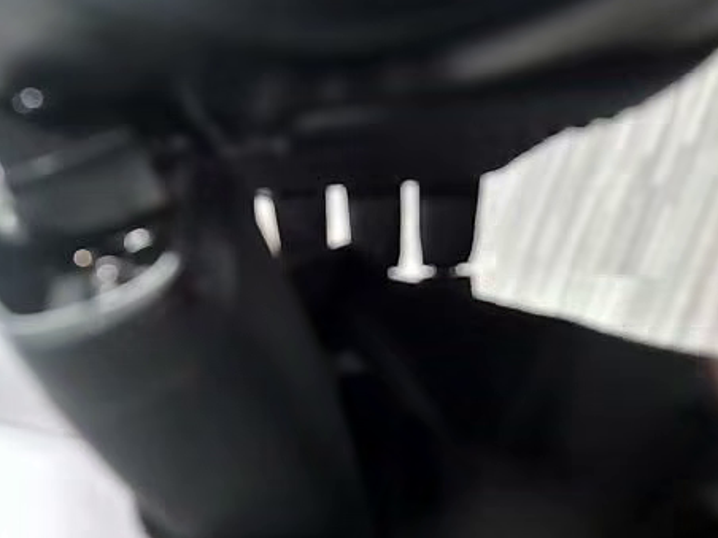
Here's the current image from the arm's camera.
Depth of the point at column 200, row 513 from the viewer?
A) 4.3 cm B) 8.1 cm
=> B
Depth of the point at column 280, row 113 from the viewer?
A) 28.6 cm B) 13.1 cm C) 6.0 cm
=> C
Depth of the point at column 536, row 514 from the viewer?
A) 9.5 cm B) 1.3 cm C) 4.9 cm D) 2.6 cm
=> A
Depth of the point at column 10, row 226 from the viewer?
A) 0.6 cm B) 1.3 cm C) 2.9 cm D) 6.3 cm
=> D
Depth of the point at column 156, row 500 from the viewer?
A) 14.2 cm B) 25.0 cm C) 8.1 cm
=> C
